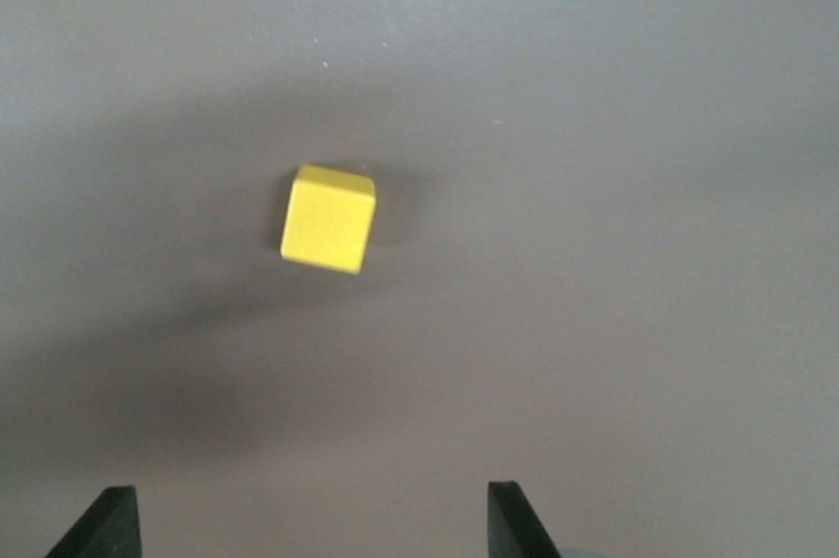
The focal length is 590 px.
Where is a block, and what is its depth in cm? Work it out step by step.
Pixel: (329, 220)
Endpoints: (319, 266), (338, 170)
Apparent size = sqrt((338 - 319)^2 + (266 - 170)^2) = 98 px
Physical size: about 6.5 cm
Distance from the camera = focal length * physical size / apparent size = 590 * 6.5 / 98 = 39.1 cm
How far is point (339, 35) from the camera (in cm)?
36.8
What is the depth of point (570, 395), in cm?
46.3
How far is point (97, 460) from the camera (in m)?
0.49
